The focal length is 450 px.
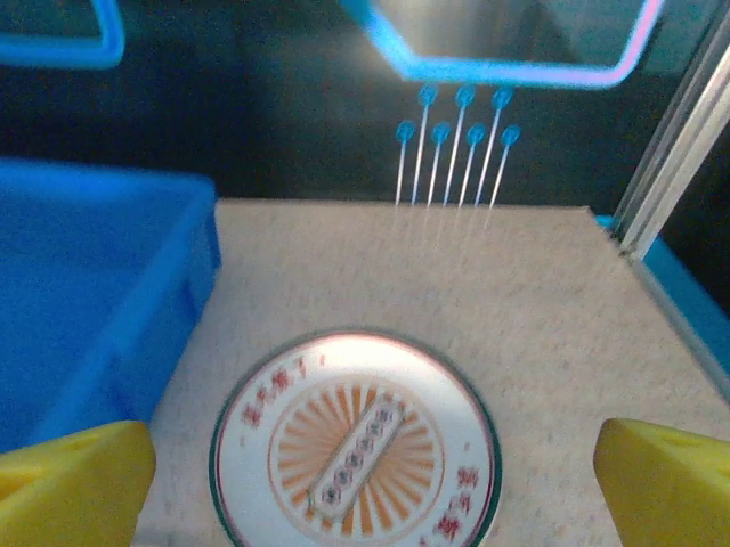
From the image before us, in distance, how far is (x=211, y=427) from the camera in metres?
0.301

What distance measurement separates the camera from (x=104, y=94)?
0.420 m

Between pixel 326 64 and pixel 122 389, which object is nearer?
pixel 122 389

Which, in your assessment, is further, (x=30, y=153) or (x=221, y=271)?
(x=30, y=153)

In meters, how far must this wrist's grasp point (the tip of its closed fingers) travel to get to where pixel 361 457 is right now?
0.214

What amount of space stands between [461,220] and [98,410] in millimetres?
386

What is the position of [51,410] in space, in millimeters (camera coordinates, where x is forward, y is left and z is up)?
(198, 141, -60)

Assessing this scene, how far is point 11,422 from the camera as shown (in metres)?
0.289

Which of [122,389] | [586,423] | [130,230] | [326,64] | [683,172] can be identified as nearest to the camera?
[122,389]

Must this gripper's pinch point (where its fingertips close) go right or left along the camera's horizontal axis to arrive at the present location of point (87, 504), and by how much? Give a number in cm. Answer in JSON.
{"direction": "left", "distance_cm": 4.8}

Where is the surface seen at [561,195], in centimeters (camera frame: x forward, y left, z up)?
(51.5, -22.6, 9.6)

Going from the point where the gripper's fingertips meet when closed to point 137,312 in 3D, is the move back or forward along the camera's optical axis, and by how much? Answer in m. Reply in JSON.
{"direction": "forward", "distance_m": 0.150}

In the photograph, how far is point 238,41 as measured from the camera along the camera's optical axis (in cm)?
39.6

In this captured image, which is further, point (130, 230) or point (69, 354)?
point (130, 230)

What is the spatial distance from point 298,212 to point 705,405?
403mm

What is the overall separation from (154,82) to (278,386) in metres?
0.310

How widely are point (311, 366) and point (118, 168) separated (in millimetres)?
318

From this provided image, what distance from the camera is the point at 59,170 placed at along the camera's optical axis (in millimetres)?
344

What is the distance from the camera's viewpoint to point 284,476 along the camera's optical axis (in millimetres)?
278

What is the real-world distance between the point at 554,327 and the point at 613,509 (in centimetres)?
31.7

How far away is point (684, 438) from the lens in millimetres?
79

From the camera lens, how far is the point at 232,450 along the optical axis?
28.2cm

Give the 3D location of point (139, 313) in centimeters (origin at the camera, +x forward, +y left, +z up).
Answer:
(24.3, 12.4, -2.0)

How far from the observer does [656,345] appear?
375 mm

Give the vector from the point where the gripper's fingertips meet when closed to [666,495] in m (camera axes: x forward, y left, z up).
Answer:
(-0.020, -0.048, -0.001)

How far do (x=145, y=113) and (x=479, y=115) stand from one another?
1.087 ft

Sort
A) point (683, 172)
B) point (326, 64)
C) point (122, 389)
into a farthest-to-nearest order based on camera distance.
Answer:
point (683, 172) > point (326, 64) > point (122, 389)
